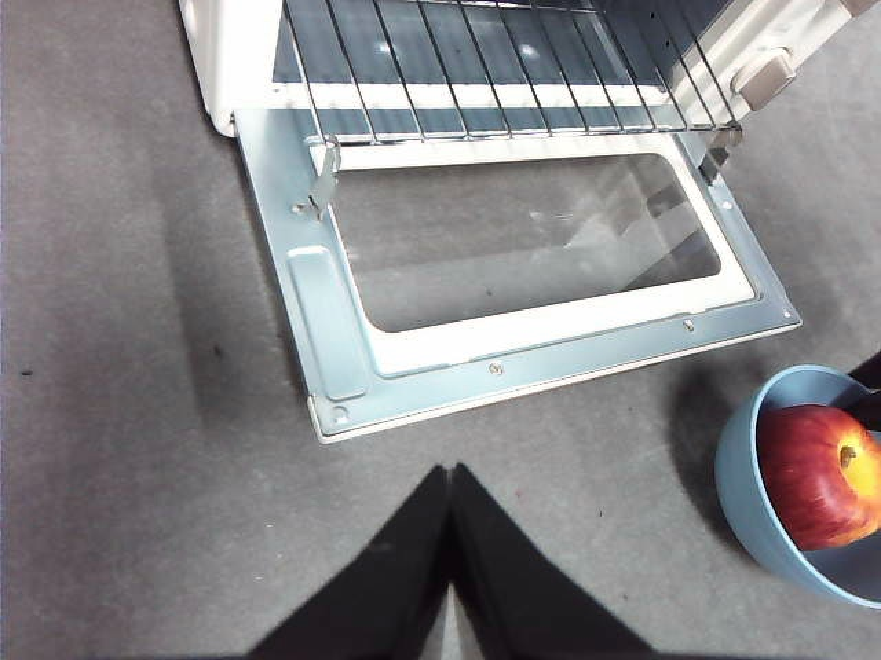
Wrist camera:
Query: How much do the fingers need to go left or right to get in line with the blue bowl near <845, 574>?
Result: right by 19.9 cm
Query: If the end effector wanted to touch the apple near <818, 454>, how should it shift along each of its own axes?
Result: right by 17.8 cm, then down by 9.2 cm, then forward by 16.0 cm
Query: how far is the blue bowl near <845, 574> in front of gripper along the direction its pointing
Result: 15.0 cm
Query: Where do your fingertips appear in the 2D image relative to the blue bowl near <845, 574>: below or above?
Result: above
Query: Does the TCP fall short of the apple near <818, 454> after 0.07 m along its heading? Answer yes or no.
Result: yes
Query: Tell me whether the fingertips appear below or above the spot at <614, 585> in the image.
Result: above
